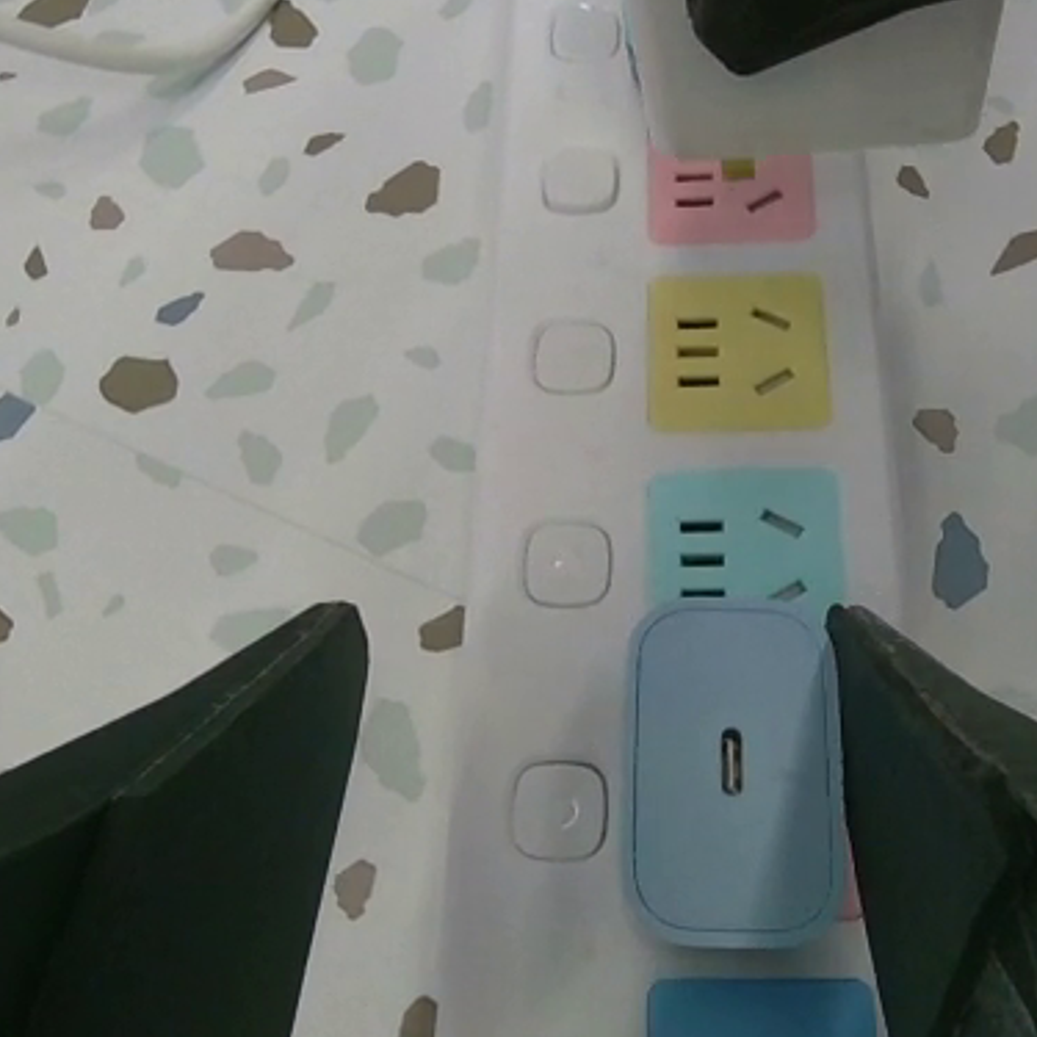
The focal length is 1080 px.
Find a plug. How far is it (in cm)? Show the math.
Position in the image: (734, 858)
Endpoints: (734, 601), (734, 947)
Size in pixels = 947 − 601 = 346 px
True size ≈ 4.2 cm
Distance from the camera = focal length × true size ÷ size in pixels = 1080 × 4.2 ÷ 346 = 13.1 cm
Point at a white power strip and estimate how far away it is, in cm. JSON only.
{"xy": [551, 960], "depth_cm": 16.5}
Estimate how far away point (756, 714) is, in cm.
13.6
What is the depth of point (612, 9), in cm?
24.4
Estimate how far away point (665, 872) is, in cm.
12.8
